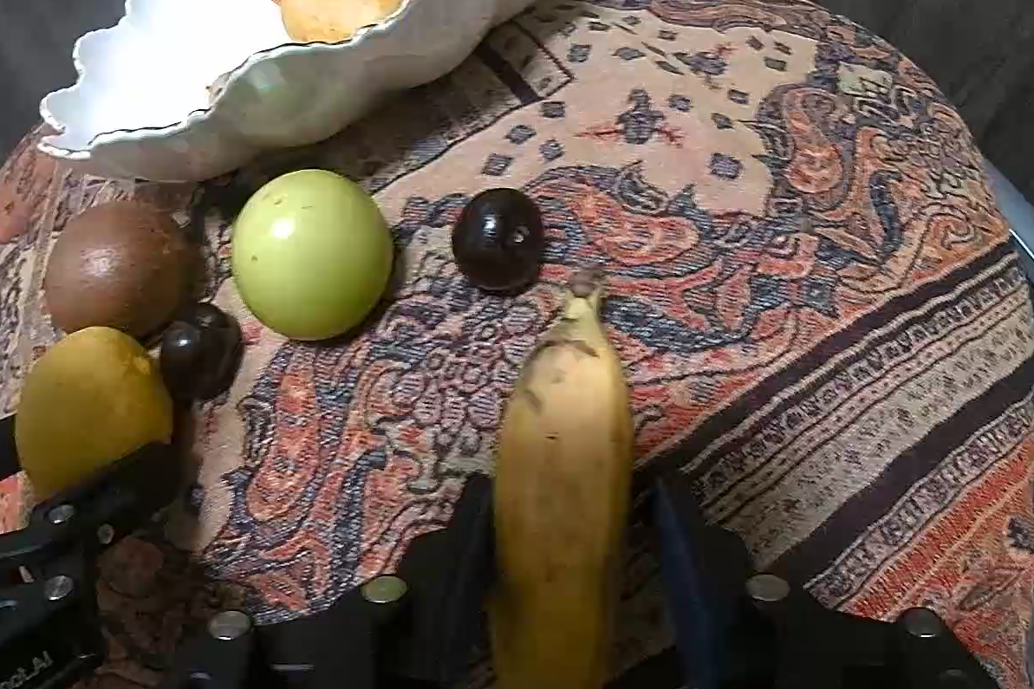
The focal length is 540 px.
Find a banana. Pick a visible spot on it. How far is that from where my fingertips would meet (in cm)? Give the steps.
Where the fingertips would meet: at (576, 494), depth ~ 12.9 cm
Banana: at (562, 514), depth ~ 10.3 cm
Forward = object depth - fingertip depth = 10.3 - 12.9 = -2.6 cm
Right of the fingertips ~ -0.3 cm
Down from the fingertips ~ -0.3 cm
Total distance = sqrt(forward**2 + right**2 + down**2) = sqrt((-2.6)**2 + (-0.3)**2 + (-0.3)**2) = 2.6 cm
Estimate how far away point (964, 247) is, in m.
0.151
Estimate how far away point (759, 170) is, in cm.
16.2
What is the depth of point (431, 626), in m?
0.073
